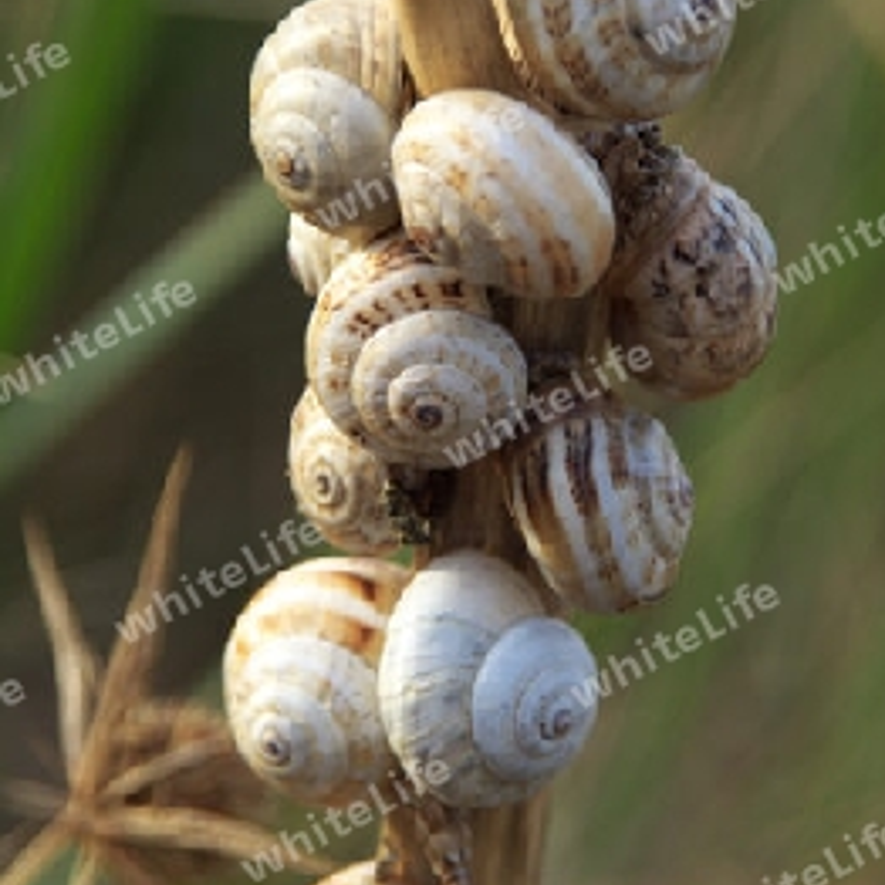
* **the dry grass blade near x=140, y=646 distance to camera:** 8.9 inches
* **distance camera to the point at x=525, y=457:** 7.6 inches
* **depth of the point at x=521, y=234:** 7.1 inches
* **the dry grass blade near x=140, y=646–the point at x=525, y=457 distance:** 1.7 inches
